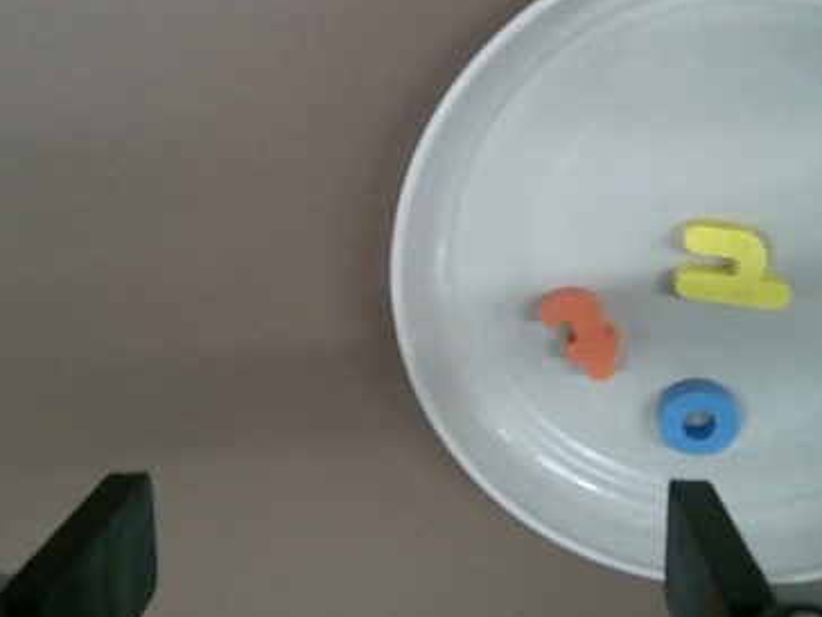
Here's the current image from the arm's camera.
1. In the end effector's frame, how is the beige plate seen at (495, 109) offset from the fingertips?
right by 1.7 centimetres, up by 6.9 centimetres, forward by 9.6 centimetres
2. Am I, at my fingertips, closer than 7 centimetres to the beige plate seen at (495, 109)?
no
